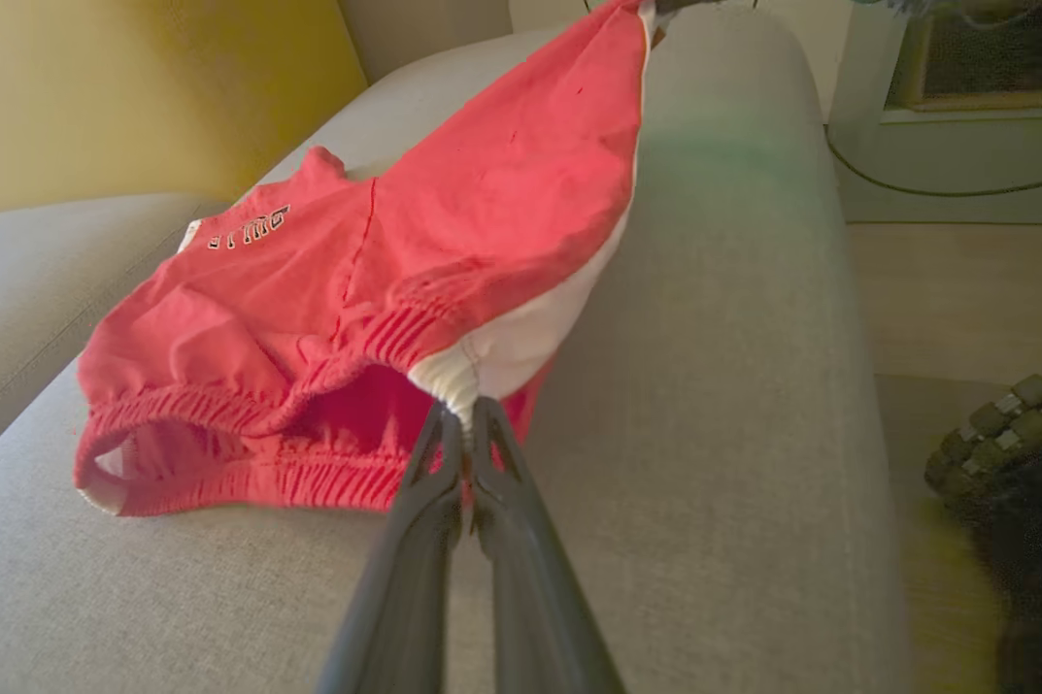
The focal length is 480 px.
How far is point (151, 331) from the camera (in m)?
0.258
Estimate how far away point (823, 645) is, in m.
0.143
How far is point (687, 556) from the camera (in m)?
0.159
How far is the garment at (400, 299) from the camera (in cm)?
18.5
